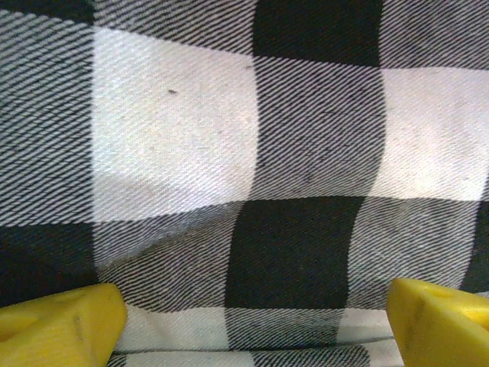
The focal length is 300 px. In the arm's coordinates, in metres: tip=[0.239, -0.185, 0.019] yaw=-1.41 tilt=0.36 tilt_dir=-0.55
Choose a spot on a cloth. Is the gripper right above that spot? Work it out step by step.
Cloth: pixel (252, 322)
Going straight down, the gripper lands at: (249, 294)
Error right in the image ≈ 0.002 m
Error up in the image ≈ -0.009 m
Image right, in the arm's axes = (cos(yaw), sin(yaw)) = (cos(-1.41), sin(-1.41)) = (0.160, -0.987)
Image up, in the arm's axes = (-sin(yaw), cos(yaw)) = (0.987, 0.160)
Move = error right × image right + error up × image up = 0.002 × (0.160, -0.987) + (-0.009) × (0.987, 0.160) = (-0.009, -0.003) m
Target = tip + move = (0.239, -0.185) + (-0.009, -0.003) = (0.230, -0.188) m
Distance to move = √((-0.009)² + (-0.003)²) = 0.009 m
Lined up (within 0.02 m)? 0.009 < 0.02, so yes
